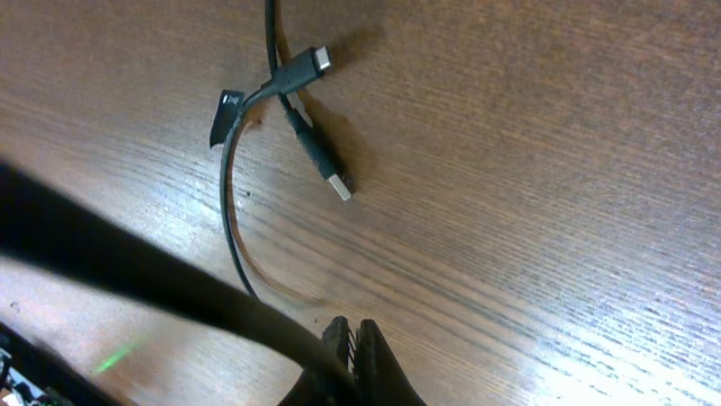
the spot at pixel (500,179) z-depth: 15.1 centimeters.
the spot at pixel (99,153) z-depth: 26.2 centimeters.
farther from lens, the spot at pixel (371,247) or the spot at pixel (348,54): The spot at pixel (371,247).
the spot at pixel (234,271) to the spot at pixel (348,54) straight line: 15.9 centimeters.
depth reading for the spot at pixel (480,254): 16.6 centimeters.
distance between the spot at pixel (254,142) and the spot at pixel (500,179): 12.7 centimeters.
